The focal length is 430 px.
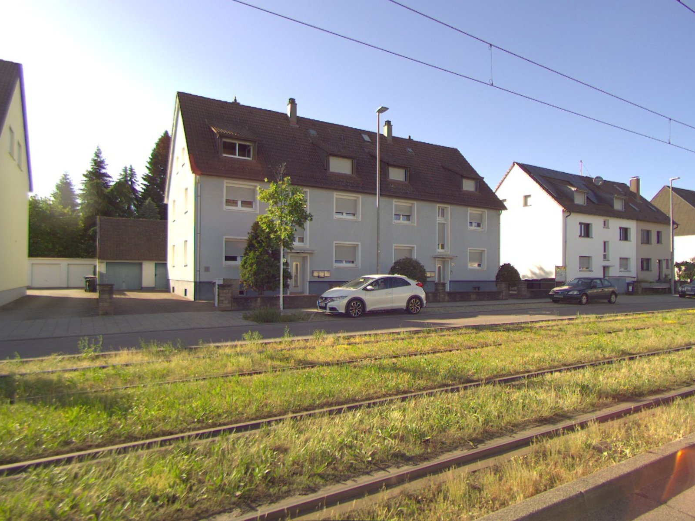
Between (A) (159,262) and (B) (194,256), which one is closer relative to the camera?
(B) (194,256)

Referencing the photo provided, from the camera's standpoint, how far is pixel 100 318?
12971 mm

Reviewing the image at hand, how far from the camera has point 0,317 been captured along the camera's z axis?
1314 cm

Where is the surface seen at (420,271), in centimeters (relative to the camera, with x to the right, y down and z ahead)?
(408, 59, 2398)

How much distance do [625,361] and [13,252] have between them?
27.2 m

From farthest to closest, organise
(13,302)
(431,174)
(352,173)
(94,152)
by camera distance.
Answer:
(94,152), (431,174), (352,173), (13,302)

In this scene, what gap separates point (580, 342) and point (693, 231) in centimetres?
5887

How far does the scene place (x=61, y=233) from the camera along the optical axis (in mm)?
42794

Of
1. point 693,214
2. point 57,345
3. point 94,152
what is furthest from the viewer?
point 94,152

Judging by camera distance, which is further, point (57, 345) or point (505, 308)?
point (505, 308)

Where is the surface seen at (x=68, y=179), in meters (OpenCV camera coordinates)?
(-41.22, -11.50, 63.25)

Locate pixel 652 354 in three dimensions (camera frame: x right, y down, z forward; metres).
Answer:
(4.97, 1.47, 6.96)

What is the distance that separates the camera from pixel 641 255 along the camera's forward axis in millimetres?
43533

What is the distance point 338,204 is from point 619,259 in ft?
102

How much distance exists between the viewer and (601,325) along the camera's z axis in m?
11.1

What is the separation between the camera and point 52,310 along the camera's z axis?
51.7 ft

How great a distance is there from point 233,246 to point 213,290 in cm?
527

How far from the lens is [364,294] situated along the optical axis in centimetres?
1504

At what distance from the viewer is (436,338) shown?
8.61 meters

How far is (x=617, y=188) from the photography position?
1836 inches

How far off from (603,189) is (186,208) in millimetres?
38723

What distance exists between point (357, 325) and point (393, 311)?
4.29 metres

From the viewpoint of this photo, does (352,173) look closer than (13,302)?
No
